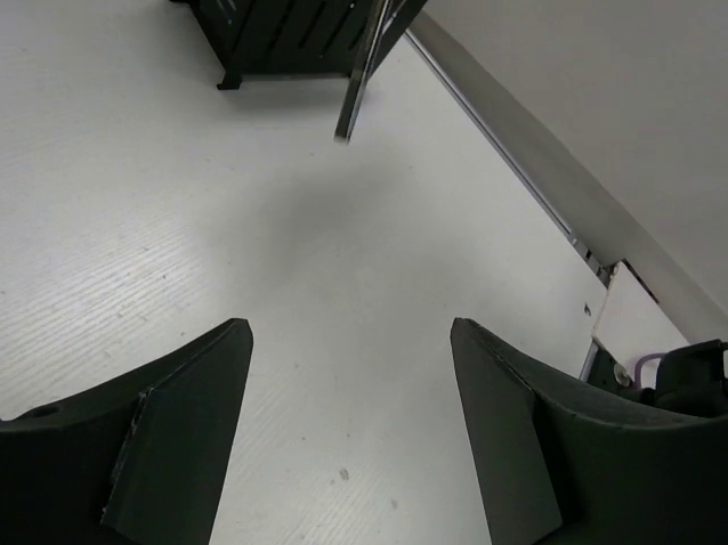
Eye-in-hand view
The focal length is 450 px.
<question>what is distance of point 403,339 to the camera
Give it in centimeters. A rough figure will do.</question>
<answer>39 cm</answer>
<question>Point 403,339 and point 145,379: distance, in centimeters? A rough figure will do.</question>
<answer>31 cm</answer>
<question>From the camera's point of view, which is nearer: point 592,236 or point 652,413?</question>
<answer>Point 652,413</answer>
